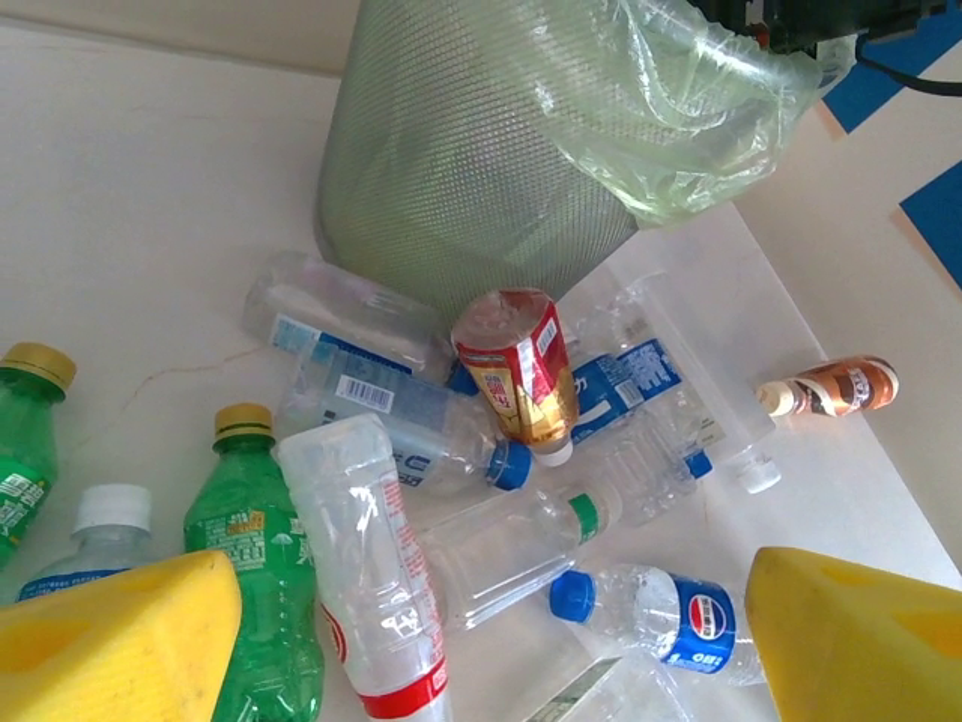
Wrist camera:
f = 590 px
offset from gripper axis to the bin at (453, 166) = 0.7 in to the left, then 1.1 in up
end effector tip to the red-labelled bottle at (517, 369) distance = 10.1 in
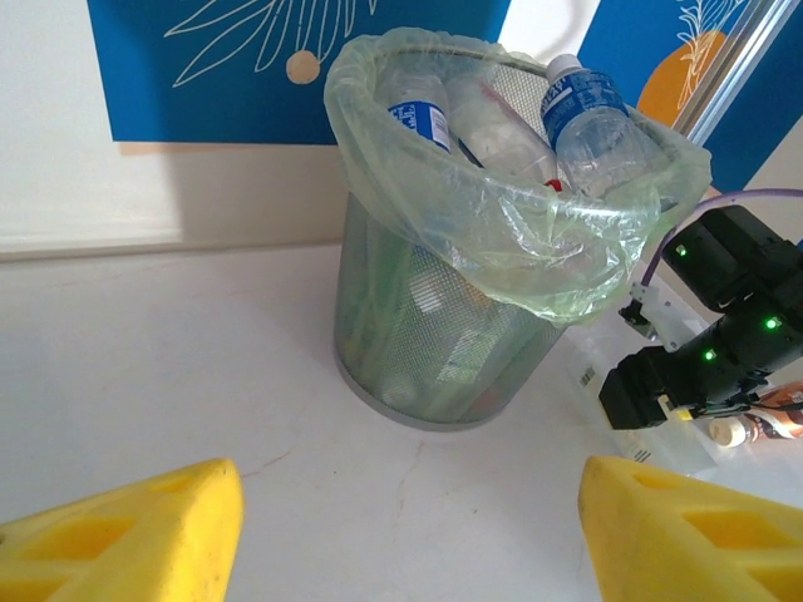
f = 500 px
end effector tip to the bin at (427, 339) distance = 11.5 in
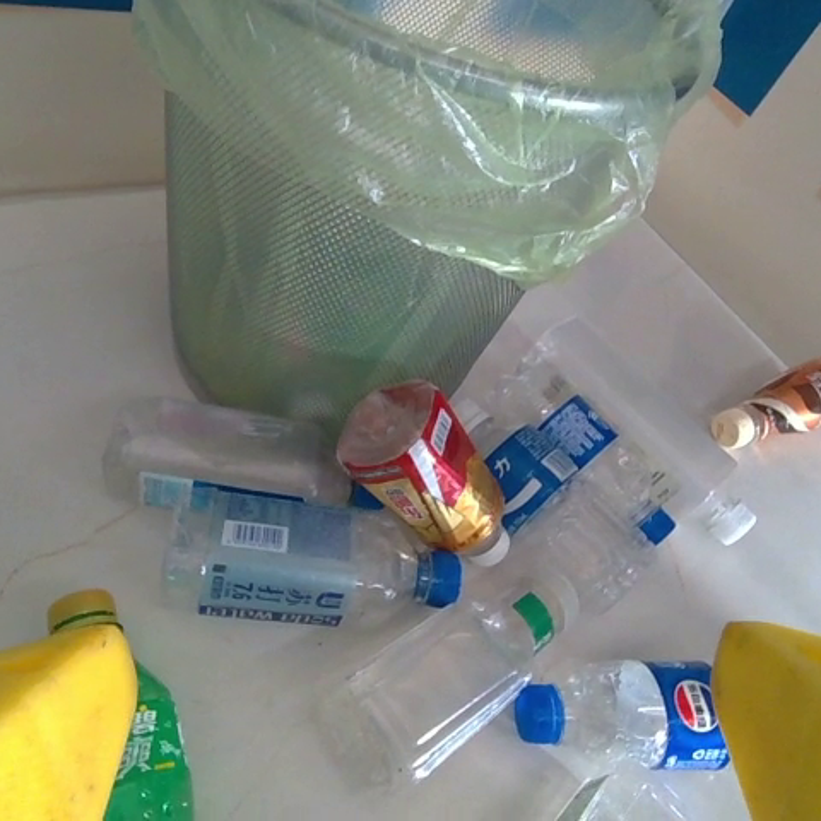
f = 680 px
end effector tip to the red-and-gold bottle at (419, 466) distance = 9.9 in
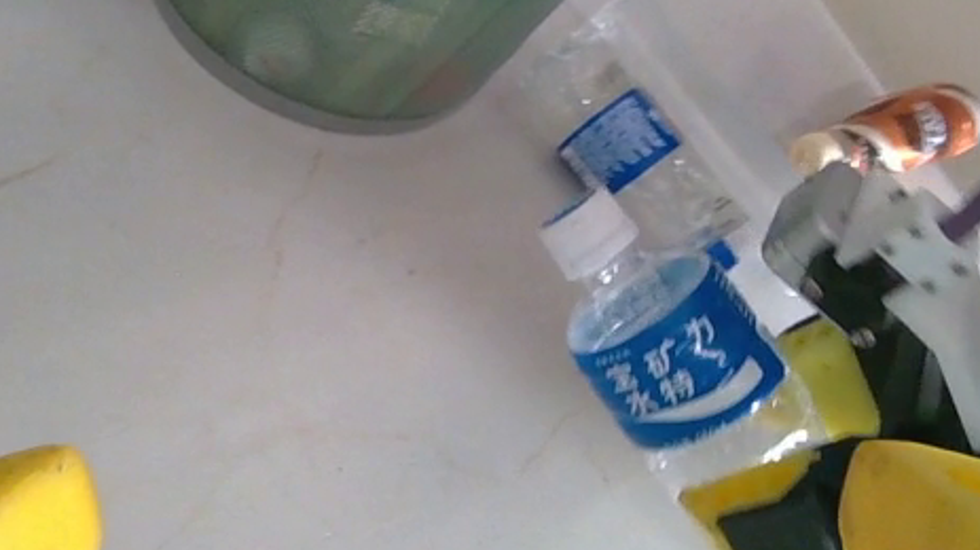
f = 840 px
end effector tip to the blue-labelled bottle at (676, 360) distance = 7.8 in
